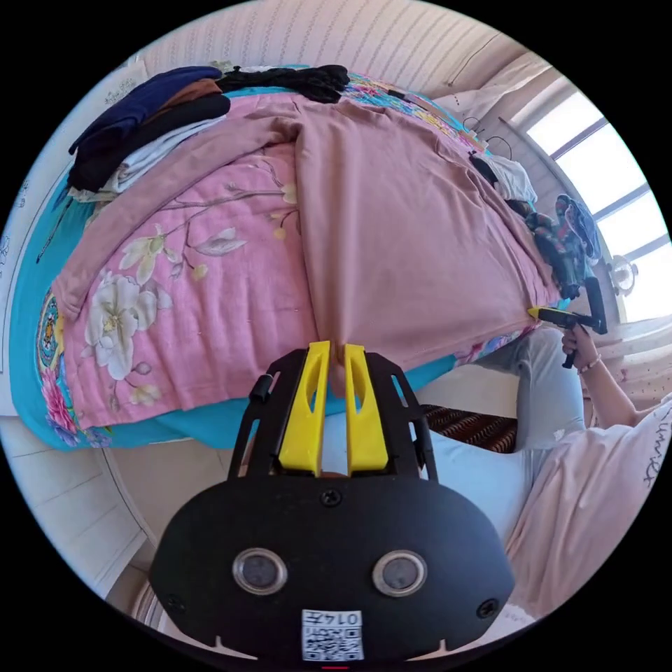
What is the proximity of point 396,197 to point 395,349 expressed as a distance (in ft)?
0.76

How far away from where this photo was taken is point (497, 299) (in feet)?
0.95

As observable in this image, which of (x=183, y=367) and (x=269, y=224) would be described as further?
(x=269, y=224)

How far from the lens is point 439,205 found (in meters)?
0.27

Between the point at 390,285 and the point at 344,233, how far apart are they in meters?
0.08

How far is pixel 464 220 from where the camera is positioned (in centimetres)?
28.5

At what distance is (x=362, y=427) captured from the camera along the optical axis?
72 mm

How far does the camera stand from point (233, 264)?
18.6 cm

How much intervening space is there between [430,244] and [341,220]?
135 millimetres

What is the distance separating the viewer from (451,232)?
0.875ft

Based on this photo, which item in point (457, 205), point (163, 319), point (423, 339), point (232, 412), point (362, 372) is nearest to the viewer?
point (362, 372)

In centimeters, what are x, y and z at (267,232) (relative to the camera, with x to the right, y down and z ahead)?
(-8.5, -13.0, 20.2)

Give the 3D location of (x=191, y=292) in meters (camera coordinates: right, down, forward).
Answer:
(-0.155, -0.053, 0.169)

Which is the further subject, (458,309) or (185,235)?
(458,309)

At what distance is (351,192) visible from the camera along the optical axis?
222 millimetres

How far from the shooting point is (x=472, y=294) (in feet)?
0.86

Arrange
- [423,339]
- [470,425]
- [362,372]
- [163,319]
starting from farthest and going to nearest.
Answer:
[470,425], [423,339], [163,319], [362,372]

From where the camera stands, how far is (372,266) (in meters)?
0.22

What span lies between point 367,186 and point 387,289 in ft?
0.55

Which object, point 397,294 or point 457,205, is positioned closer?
point 397,294

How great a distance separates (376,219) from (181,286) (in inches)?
9.82

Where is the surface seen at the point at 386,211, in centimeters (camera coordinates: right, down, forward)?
(6.7, -18.4, 23.5)

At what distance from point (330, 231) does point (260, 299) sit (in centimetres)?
11.0
